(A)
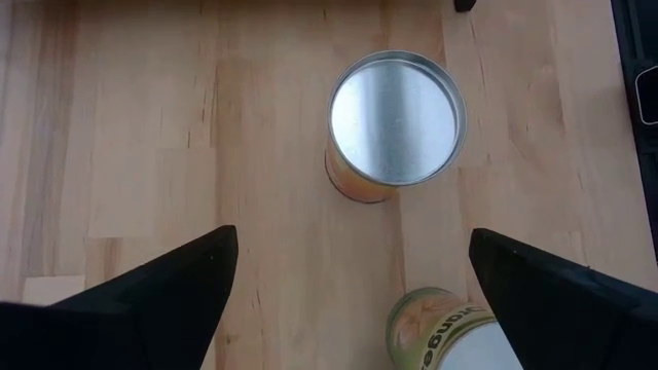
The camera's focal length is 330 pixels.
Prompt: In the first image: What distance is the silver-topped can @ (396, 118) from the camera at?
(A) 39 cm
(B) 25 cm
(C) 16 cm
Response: (C)

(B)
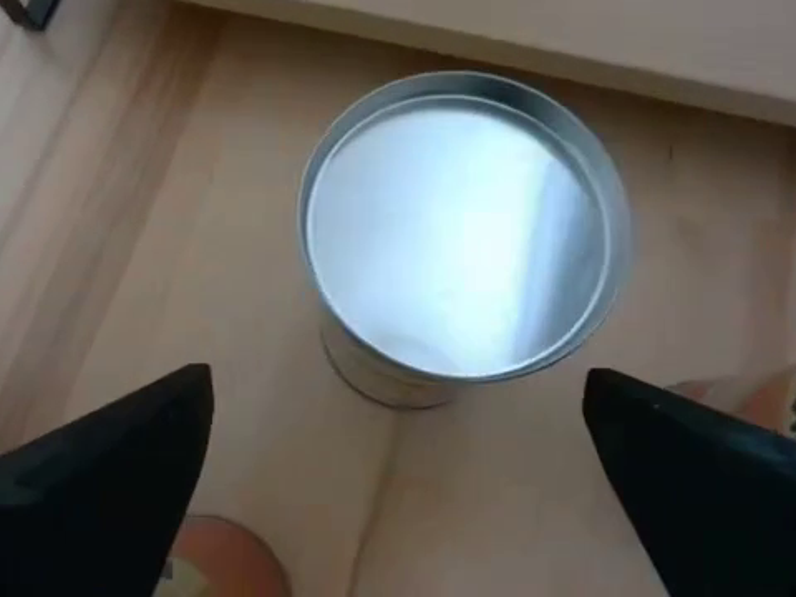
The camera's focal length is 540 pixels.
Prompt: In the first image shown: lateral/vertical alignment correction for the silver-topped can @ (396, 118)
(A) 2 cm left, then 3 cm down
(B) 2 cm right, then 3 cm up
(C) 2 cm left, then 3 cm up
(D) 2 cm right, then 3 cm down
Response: (B)

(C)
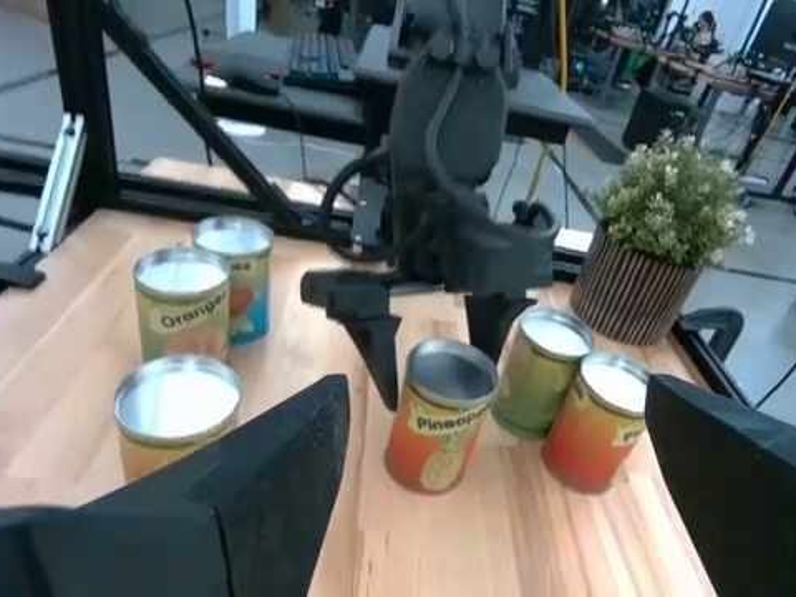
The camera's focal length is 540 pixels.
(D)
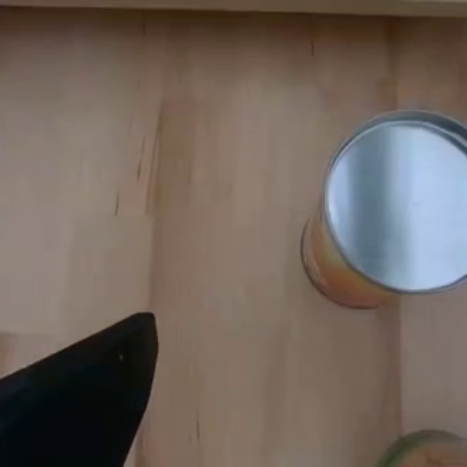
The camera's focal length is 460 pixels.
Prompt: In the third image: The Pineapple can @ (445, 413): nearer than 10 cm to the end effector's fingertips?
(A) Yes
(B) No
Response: (B)

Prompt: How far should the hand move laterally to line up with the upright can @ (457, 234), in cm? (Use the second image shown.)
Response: 1 cm right

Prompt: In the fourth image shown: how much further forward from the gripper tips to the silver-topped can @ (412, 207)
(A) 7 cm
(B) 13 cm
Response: (A)

